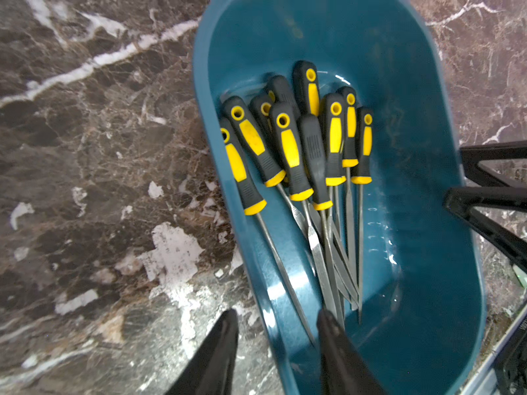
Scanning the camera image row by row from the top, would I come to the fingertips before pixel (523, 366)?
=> yes
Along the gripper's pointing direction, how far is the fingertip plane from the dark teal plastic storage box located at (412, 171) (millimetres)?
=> 106mm
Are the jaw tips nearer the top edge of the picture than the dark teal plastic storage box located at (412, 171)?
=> no
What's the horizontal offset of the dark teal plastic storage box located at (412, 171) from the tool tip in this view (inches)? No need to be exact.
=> right by 4in
